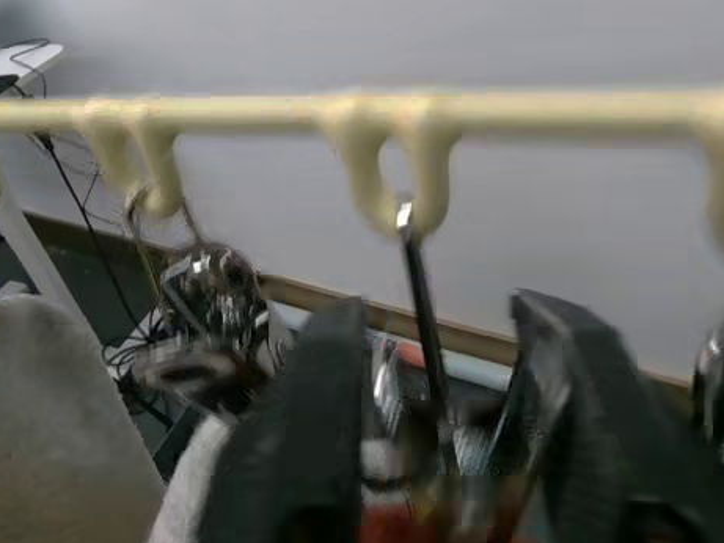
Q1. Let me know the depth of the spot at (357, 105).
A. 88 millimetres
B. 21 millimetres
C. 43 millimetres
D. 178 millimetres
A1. A

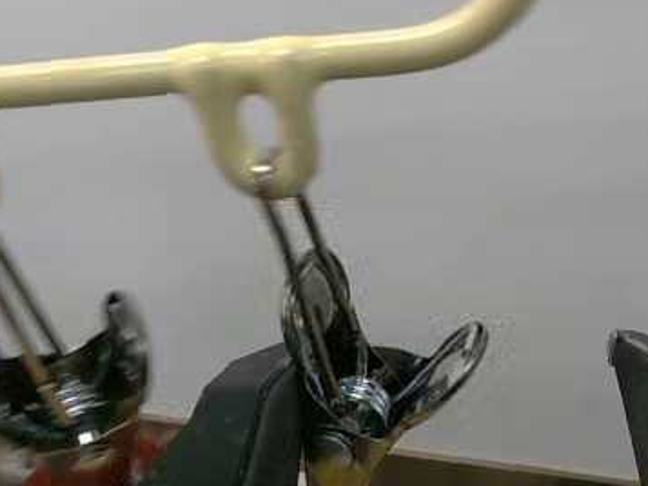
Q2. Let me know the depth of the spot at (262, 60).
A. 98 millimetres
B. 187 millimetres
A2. A

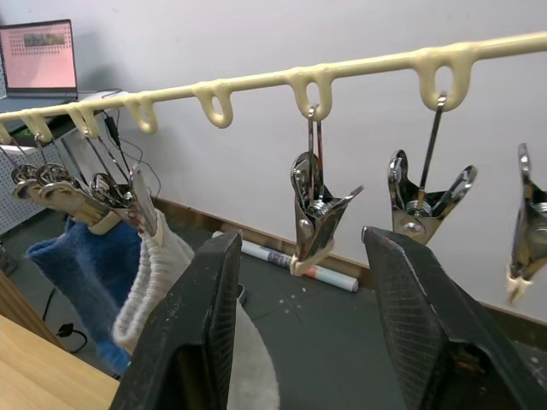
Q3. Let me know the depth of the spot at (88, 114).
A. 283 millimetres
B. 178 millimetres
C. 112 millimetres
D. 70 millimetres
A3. B

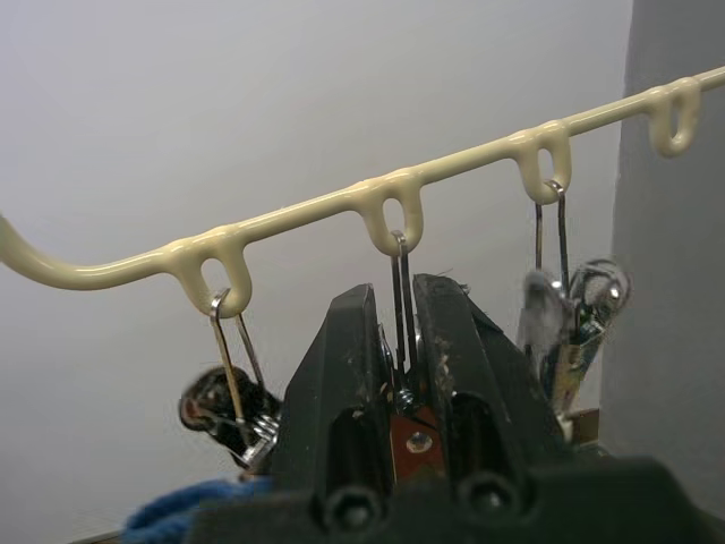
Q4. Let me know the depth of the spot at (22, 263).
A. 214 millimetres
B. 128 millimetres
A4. B

